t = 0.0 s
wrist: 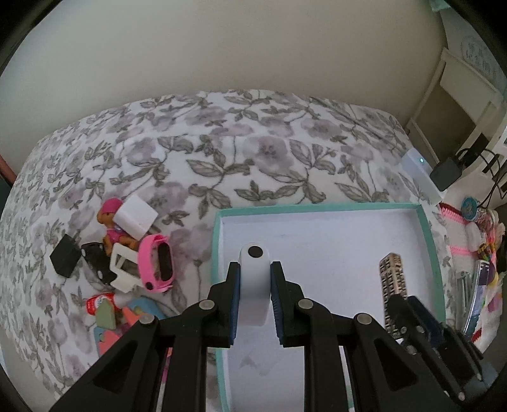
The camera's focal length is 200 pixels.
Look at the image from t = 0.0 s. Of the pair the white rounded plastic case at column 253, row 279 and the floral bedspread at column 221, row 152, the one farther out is the floral bedspread.
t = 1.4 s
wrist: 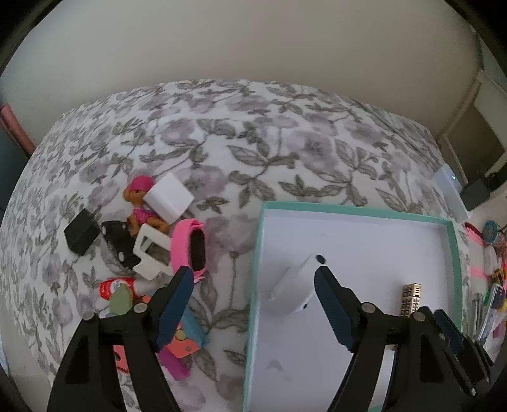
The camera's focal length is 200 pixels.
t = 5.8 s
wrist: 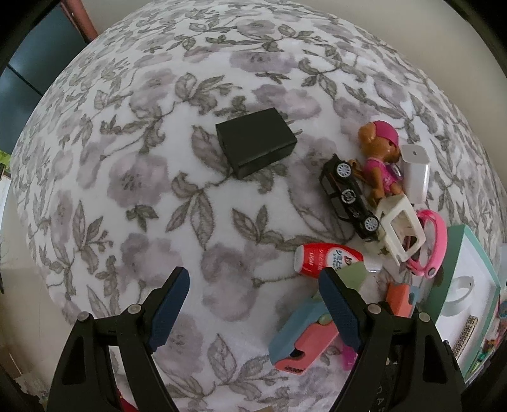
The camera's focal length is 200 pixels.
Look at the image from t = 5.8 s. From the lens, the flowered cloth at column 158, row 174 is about 156 mm away.
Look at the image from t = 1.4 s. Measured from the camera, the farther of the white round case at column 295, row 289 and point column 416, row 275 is point column 416, row 275.
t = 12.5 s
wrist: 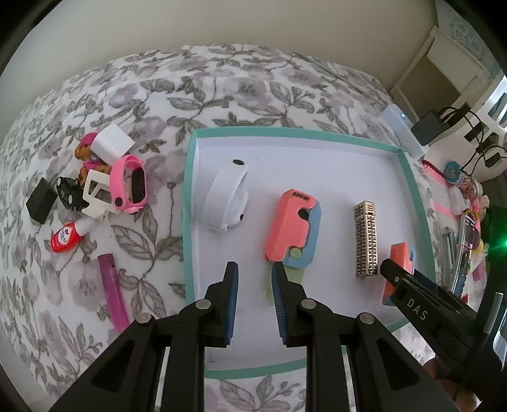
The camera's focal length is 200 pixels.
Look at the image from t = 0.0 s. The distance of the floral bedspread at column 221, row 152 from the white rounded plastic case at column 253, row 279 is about 213 mm.
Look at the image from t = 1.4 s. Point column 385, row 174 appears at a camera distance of 236 mm.
